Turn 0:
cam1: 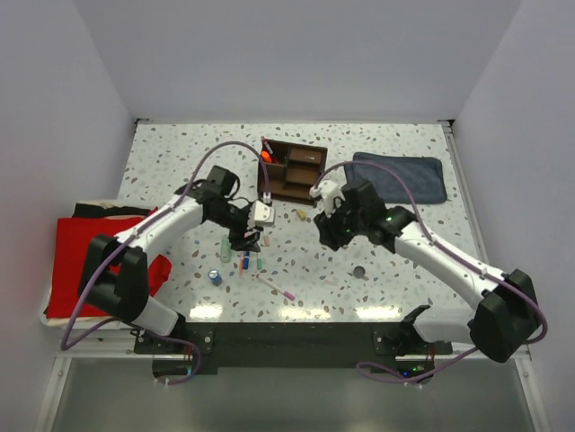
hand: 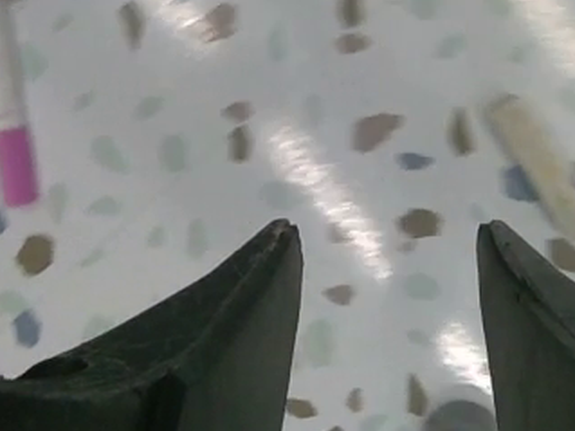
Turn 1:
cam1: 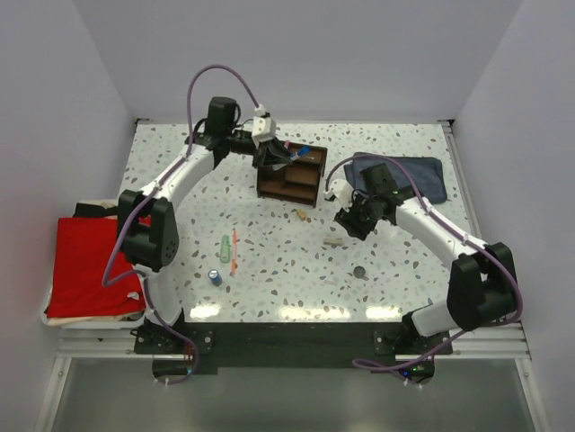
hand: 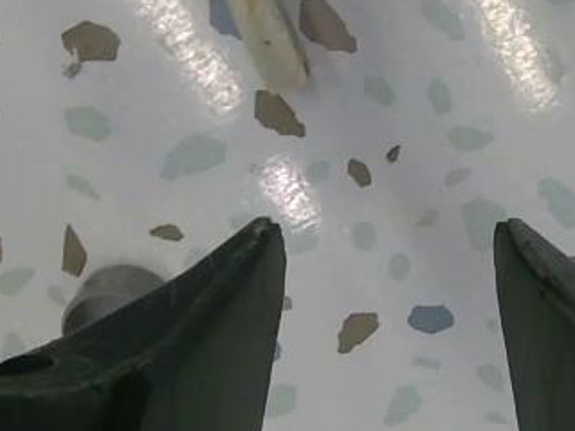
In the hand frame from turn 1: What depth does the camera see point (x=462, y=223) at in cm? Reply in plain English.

About 23.0 cm from the camera.

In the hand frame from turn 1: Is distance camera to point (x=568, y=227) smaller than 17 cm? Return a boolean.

false

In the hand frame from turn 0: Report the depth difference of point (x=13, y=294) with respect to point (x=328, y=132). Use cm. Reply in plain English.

Point (x=13, y=294) sits 4.5 cm further back.

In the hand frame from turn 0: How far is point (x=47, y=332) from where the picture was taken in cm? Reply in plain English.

It's 31.5 cm away.

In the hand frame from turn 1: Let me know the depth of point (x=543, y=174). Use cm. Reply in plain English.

Somewhere near 22.1 cm.

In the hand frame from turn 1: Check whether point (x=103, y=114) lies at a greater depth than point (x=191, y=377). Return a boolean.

true

